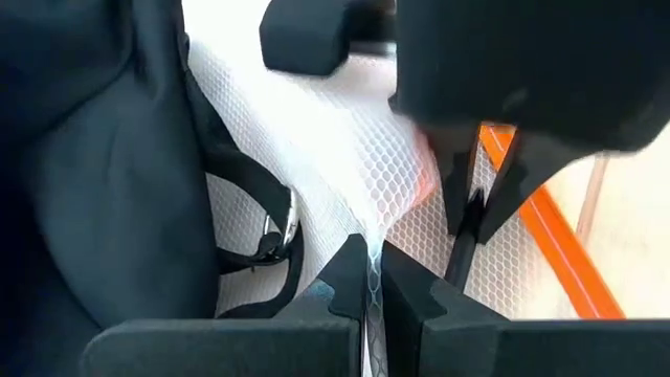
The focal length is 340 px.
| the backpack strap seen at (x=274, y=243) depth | 17.1 cm |
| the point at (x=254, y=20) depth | 20.4 cm |
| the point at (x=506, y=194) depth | 13.1 cm |
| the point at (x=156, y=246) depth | 13.8 cm |
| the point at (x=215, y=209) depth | 18.5 cm |
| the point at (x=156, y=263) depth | 13.6 cm |
